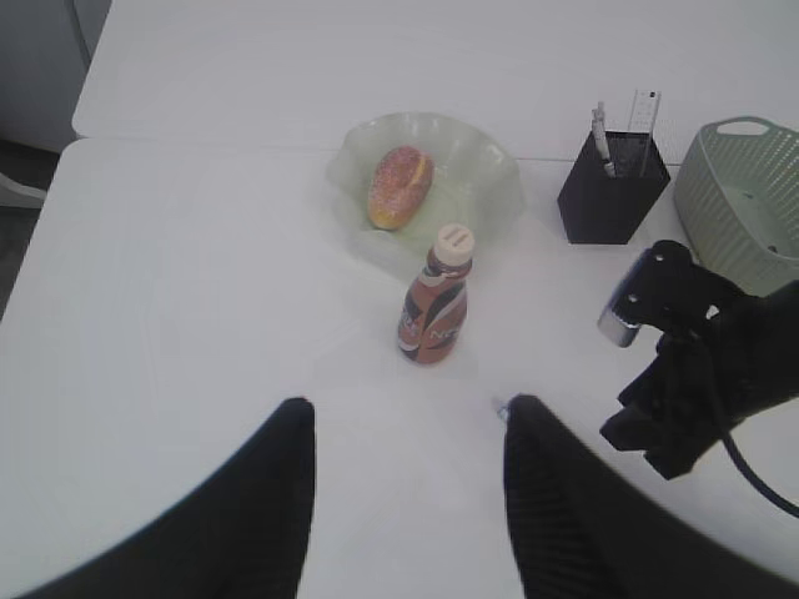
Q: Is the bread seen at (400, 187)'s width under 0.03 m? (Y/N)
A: N
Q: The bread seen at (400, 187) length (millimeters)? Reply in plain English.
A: At full length, the bread seen at (400, 187) measures close to 98 mm.
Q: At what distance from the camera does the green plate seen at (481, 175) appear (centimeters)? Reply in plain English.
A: From where the picture was taken, the green plate seen at (481, 175) is about 73 cm away.
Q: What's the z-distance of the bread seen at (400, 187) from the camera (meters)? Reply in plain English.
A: The z-distance from the camera to the bread seen at (400, 187) is 0.66 m.
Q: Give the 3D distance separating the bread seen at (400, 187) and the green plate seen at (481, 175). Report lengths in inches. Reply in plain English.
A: From the bread seen at (400, 187) to the green plate seen at (481, 175) it is 5 in.
